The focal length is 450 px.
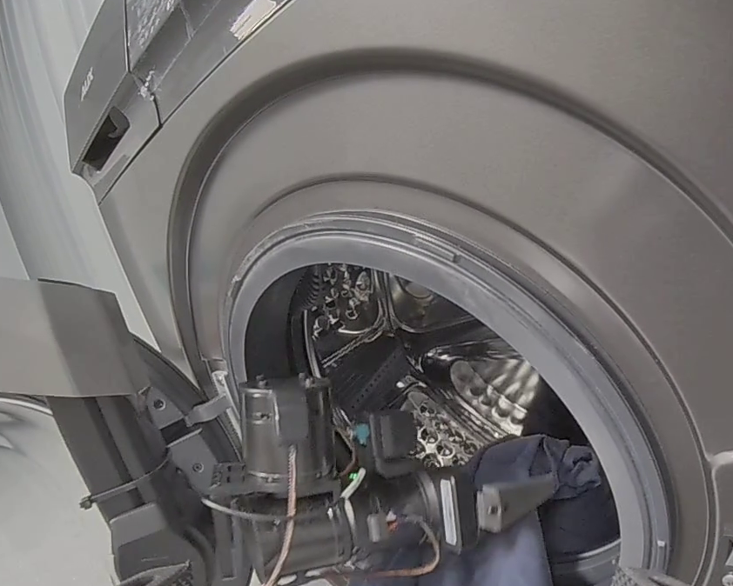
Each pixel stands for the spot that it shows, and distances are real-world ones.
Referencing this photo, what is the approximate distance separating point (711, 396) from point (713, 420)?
0.40 inches

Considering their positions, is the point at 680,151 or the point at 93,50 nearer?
the point at 680,151

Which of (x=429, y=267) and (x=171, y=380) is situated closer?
(x=429, y=267)

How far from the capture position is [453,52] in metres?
0.137

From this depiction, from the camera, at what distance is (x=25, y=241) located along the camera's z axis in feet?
9.783

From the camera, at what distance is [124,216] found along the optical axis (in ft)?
1.210

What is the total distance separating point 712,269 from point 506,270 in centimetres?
7.2

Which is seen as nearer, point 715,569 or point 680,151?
point 680,151

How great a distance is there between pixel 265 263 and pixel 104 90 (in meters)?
0.189

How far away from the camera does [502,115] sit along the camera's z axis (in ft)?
0.456

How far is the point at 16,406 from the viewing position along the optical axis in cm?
30.6

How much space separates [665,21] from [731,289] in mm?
77

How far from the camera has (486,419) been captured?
22.97 inches

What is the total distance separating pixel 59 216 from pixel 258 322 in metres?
2.400

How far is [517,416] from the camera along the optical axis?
0.543 m

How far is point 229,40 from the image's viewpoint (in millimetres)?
197

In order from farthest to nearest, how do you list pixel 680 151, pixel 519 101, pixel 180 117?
1. pixel 180 117
2. pixel 519 101
3. pixel 680 151

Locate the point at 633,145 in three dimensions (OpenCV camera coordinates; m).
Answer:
(0.075, -0.043, 0.114)

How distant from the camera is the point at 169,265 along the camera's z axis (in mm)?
346

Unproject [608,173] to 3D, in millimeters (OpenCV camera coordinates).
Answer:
(72, -37, 124)

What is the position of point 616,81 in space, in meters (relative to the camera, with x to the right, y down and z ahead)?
(0.067, -0.060, 0.109)

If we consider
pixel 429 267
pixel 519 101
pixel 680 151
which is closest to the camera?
pixel 680 151

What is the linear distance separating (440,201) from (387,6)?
7.4cm
